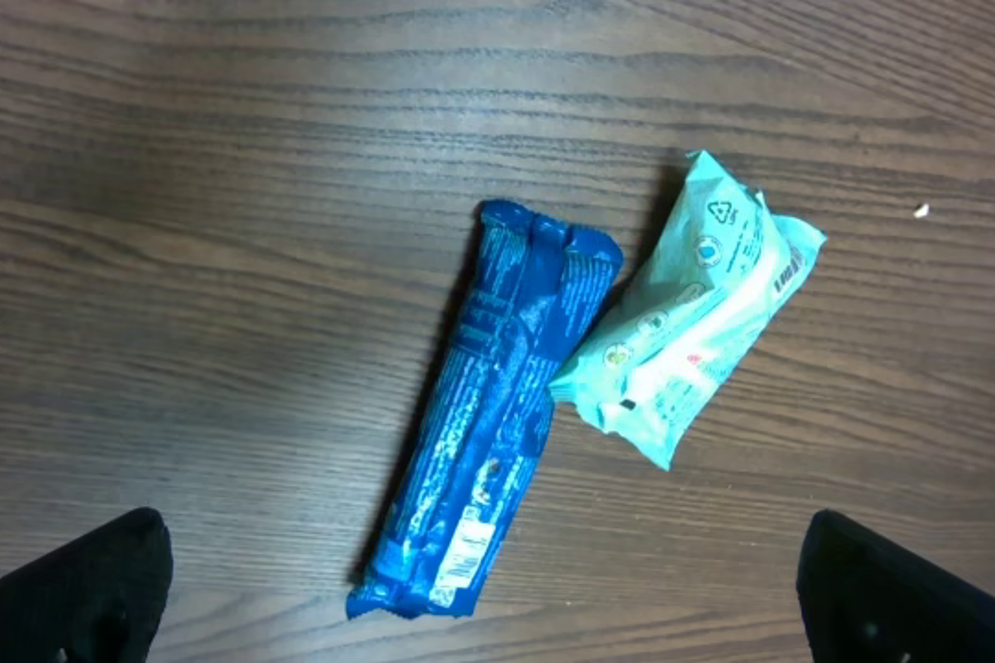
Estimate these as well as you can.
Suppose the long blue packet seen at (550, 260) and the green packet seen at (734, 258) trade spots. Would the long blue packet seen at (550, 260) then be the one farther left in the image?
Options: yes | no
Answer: no
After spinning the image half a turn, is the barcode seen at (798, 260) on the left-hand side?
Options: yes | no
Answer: yes
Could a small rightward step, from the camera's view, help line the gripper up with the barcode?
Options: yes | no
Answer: yes
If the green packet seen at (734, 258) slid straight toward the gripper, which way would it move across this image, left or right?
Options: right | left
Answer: left
